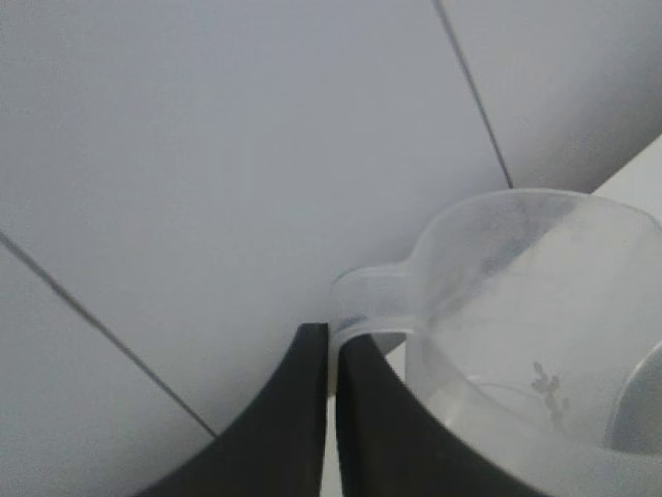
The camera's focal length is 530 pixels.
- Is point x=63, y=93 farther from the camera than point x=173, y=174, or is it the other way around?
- Point x=173, y=174.
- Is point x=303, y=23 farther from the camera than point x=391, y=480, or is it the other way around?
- Point x=303, y=23.
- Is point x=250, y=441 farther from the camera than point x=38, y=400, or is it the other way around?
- Point x=38, y=400.
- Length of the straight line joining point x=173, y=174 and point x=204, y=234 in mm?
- 61 millimetres.
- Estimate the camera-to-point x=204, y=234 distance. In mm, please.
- 460 millimetres.
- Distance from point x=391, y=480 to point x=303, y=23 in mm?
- 401 millimetres.
